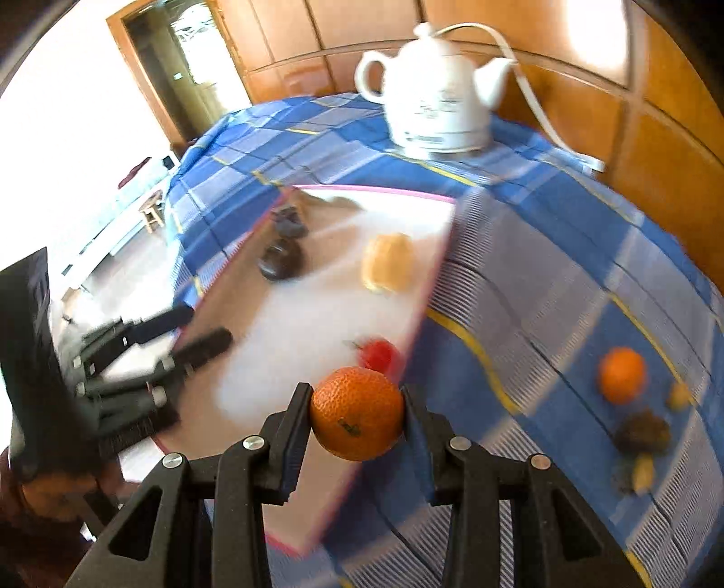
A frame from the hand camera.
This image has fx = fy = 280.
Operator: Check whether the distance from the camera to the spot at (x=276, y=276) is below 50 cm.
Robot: yep
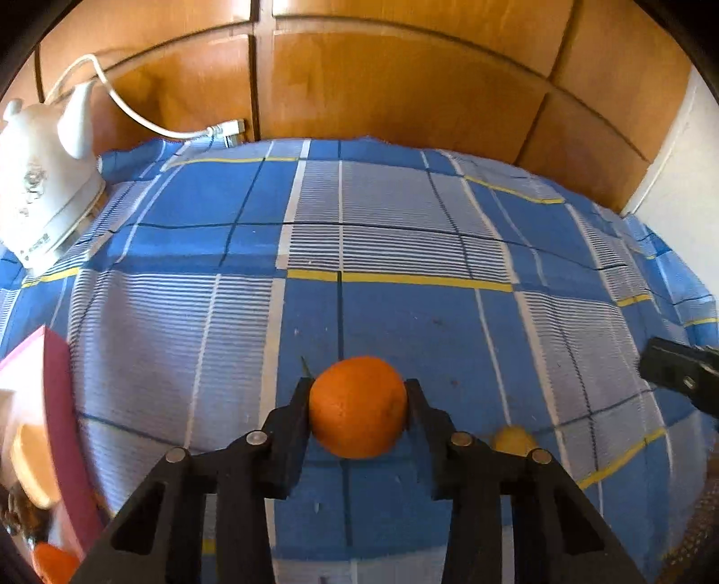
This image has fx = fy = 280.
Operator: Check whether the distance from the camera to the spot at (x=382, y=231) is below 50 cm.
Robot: yep
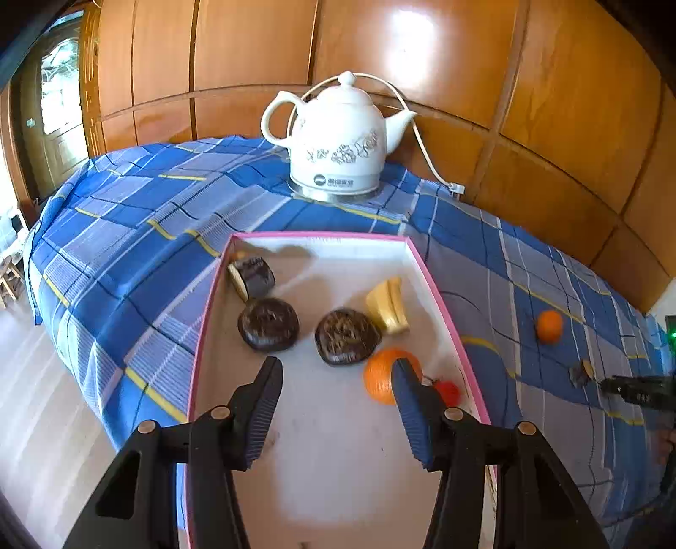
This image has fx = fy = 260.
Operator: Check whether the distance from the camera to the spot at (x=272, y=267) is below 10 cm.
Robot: nope
